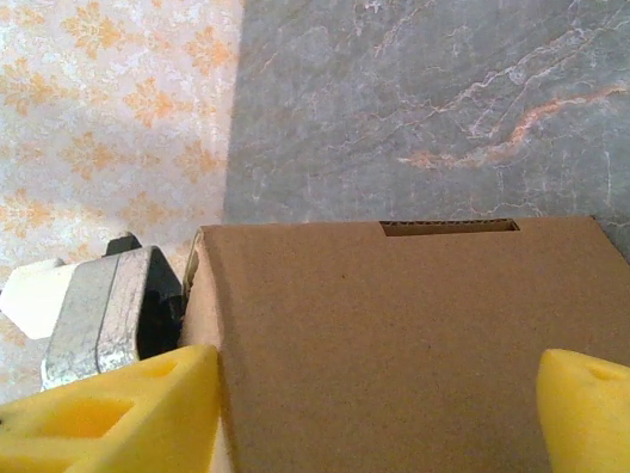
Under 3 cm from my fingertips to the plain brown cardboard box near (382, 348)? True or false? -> True.
